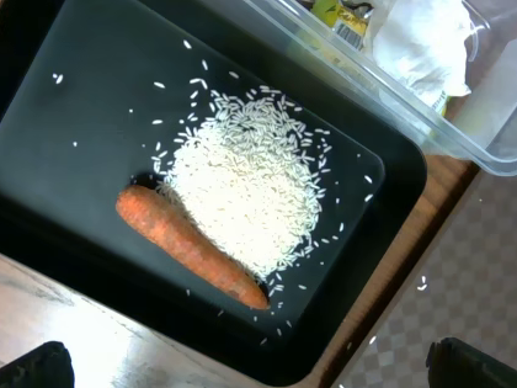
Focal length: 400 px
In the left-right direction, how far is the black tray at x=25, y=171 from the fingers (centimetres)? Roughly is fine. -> Approximately 15 cm to the left.
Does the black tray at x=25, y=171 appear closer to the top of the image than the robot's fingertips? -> Yes.
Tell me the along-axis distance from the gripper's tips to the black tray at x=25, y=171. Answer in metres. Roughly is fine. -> I'd say 0.18 m.
